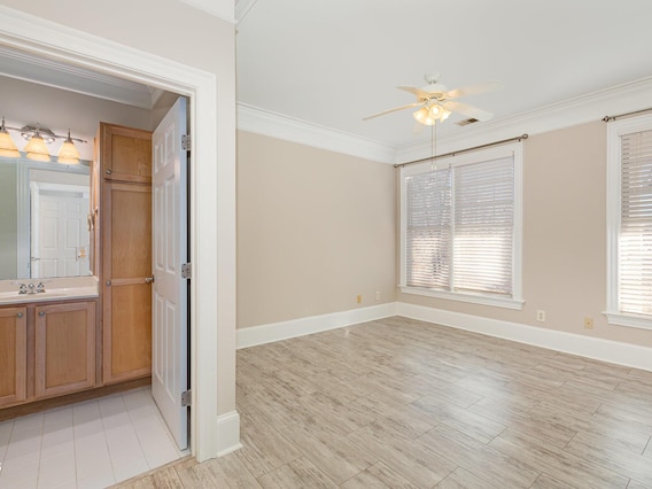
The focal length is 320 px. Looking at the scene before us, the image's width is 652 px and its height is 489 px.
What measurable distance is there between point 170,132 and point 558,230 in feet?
13.4

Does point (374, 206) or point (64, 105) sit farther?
point (374, 206)

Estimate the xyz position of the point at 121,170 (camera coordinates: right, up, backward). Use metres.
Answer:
(-1.69, 0.61, -2.65)

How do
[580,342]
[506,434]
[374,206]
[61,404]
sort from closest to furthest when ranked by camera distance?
[506,434] → [61,404] → [580,342] → [374,206]

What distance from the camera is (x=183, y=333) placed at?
1.92 m

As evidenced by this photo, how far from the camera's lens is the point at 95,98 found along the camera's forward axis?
2.96m

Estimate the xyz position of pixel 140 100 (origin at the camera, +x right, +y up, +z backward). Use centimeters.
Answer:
(-177, 137, -306)

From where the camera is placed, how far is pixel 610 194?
3273 millimetres

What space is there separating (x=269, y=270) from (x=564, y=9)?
11.8 feet

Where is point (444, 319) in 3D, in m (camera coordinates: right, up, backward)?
(1.78, -1.12, -4.72)

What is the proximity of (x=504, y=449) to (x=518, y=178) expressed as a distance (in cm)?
319

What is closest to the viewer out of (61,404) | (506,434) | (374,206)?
(506,434)

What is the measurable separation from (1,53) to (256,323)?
10.7ft

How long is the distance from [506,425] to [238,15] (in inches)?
136

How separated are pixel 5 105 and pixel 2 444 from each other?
252cm

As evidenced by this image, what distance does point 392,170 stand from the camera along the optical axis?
5.42 m

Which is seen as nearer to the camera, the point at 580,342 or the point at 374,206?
the point at 580,342

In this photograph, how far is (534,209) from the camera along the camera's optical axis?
384cm

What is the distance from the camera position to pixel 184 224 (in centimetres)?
193

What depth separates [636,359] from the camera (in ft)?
10.3

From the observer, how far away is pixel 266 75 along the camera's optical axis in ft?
10.0

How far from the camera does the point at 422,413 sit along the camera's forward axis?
7.72 feet

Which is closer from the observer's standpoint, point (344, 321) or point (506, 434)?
point (506, 434)
